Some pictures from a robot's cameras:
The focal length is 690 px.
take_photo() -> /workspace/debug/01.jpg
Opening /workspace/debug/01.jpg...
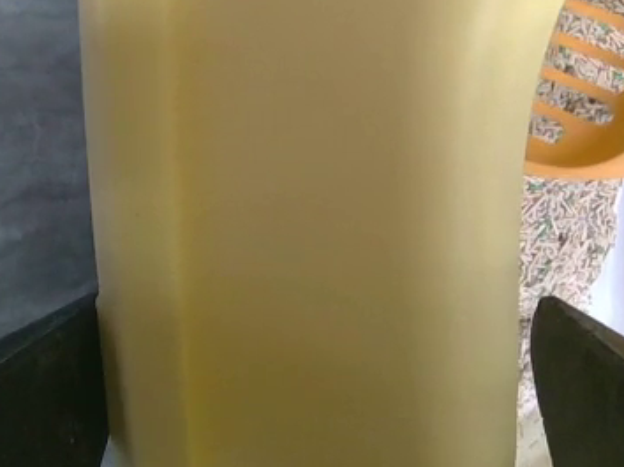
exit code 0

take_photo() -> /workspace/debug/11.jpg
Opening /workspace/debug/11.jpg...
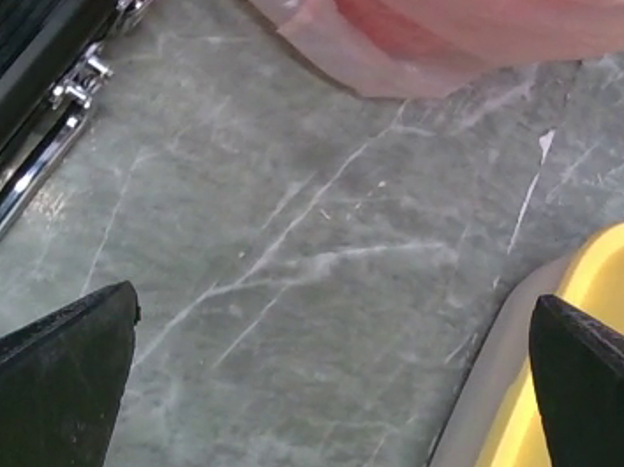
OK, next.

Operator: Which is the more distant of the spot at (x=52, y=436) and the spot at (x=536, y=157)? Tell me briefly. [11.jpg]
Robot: The spot at (x=536, y=157), by depth.
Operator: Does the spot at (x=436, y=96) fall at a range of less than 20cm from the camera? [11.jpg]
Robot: no
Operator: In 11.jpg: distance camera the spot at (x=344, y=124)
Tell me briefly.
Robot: Approximately 39.6cm.
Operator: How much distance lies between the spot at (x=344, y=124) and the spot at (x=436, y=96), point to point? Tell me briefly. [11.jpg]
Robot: Roughly 5.4cm.
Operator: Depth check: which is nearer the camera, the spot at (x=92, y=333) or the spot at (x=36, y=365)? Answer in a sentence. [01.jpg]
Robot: The spot at (x=36, y=365) is closer.
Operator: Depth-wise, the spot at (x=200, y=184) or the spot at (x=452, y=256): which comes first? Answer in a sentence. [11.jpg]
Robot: The spot at (x=200, y=184) is nearer the lens.
